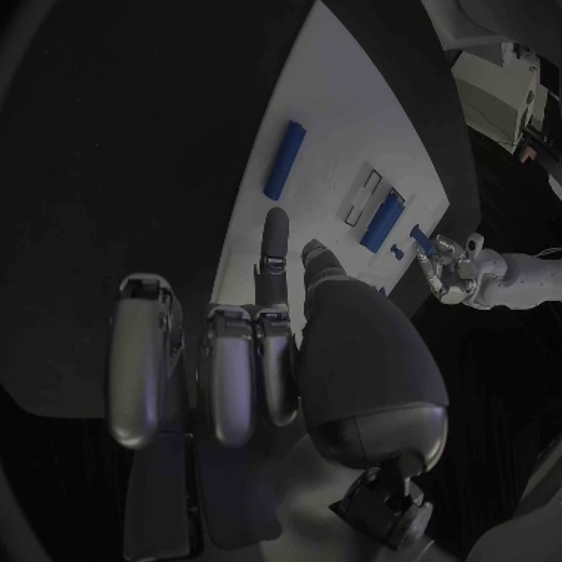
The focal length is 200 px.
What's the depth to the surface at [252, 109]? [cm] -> The camera is 11.9 cm from the surface at [252, 109].
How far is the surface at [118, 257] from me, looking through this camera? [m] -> About 0.136 m from the camera.
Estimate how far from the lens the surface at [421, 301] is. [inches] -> I'd say 22.8 in.
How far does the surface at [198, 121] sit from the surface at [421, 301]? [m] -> Around 0.730 m.
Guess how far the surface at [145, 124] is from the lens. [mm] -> Approximately 97 mm.
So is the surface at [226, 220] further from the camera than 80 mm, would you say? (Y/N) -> Y
